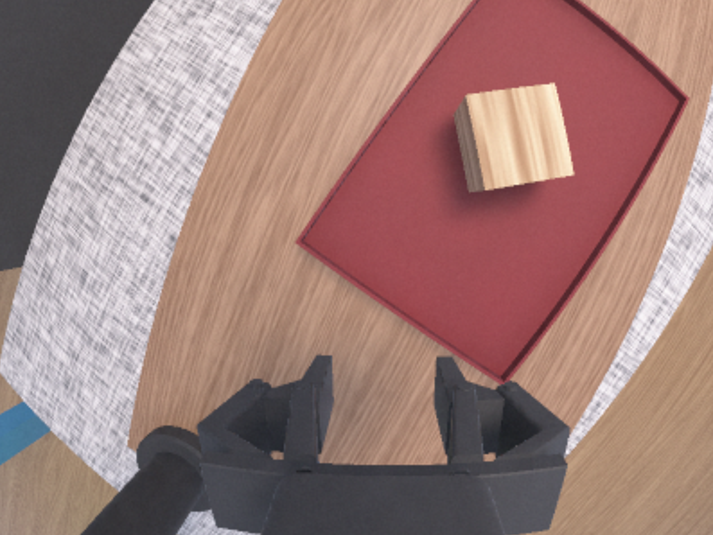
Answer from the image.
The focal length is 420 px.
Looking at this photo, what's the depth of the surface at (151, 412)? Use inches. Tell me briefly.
The depth of the surface at (151, 412) is 13.5 inches.

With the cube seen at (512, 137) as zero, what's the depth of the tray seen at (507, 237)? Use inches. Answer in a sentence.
Along the optical axis, the tray seen at (507, 237) is offset behind the cube seen at (512, 137) by 2.5 inches.

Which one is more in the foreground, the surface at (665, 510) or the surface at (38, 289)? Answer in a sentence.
In this photo, of the surface at (665, 510) and the surface at (38, 289), the one closer to the camera is the surface at (38, 289).

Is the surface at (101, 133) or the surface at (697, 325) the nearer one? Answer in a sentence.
Between the surface at (101, 133) and the surface at (697, 325), the lens is nearest to the surface at (101, 133).

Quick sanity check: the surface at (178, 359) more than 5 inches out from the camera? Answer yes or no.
Yes

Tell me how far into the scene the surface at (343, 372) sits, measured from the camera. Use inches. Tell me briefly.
The surface at (343, 372) is at a depth of 12.4 inches.

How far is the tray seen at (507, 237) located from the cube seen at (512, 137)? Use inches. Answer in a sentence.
A straight line from the tray seen at (507, 237) to the cube seen at (512, 137) would be 3.4 inches long.

